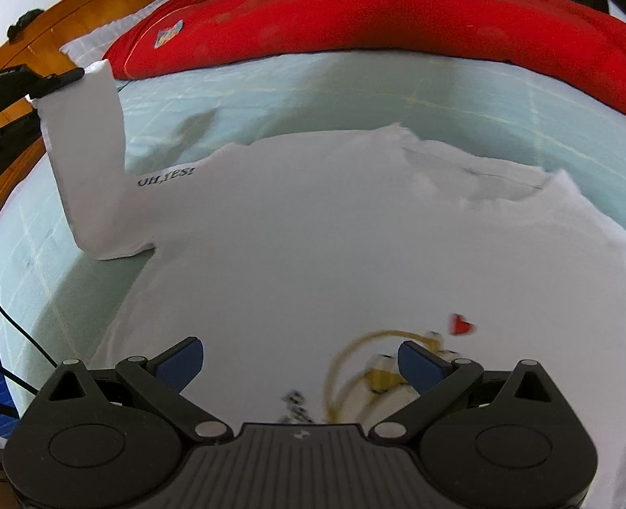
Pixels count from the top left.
Question: Give me the depth of the pale green checked bedspread near <353, 109>.
Answer: about 33.4 cm

Question: Which one is deeper in the image, pixel <232, 142> or pixel <332, 31>?
Answer: pixel <332, 31>

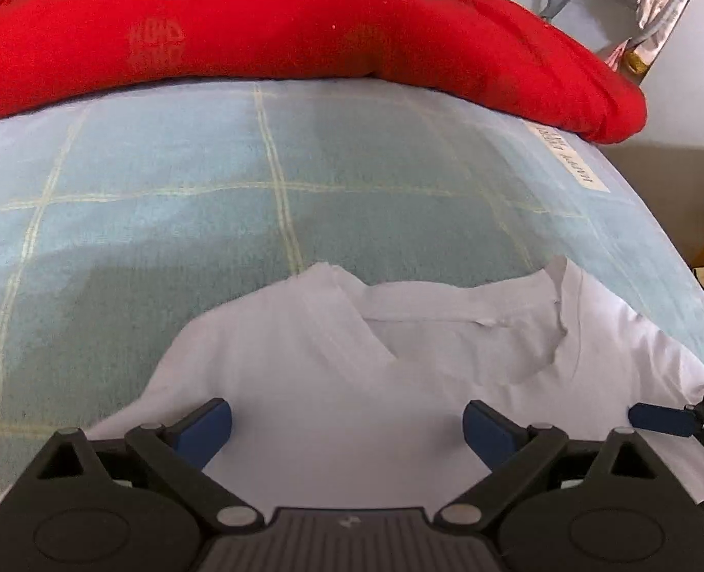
Question: Give me the depth of the long red bolster near <302, 35>.
Answer: about 30.4 cm

Question: Which one is deeper in the image, pixel <363, 499> or the white T-shirt near <354, 373>?
Answer: the white T-shirt near <354, 373>

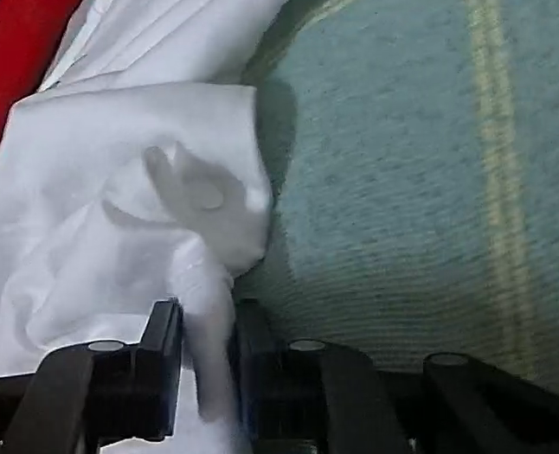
Question: Give me the depth of pixel <157, 382>.
Answer: about 9.5 cm

Question: Which one is deeper in the image, pixel <232, 23> or pixel <371, 452>?
Answer: pixel <232, 23>

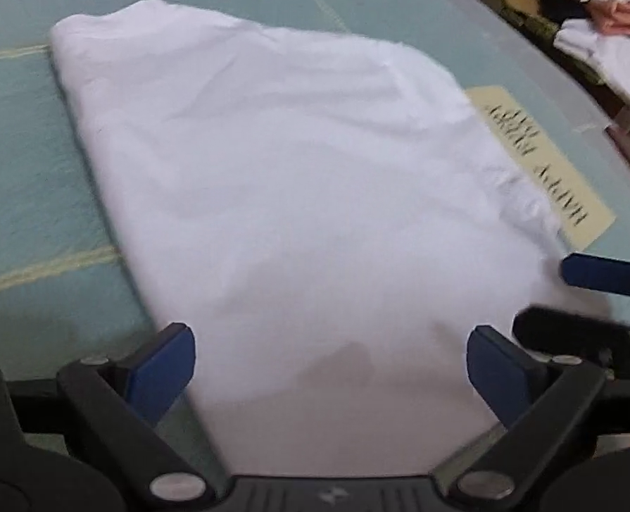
Question: Give me the depth of the white garment near <296, 171>.
Answer: about 25.8 cm

Question: Which one is deeper in the image, pixel <479, 183> or pixel <36, 95>?
Answer: pixel <479, 183>

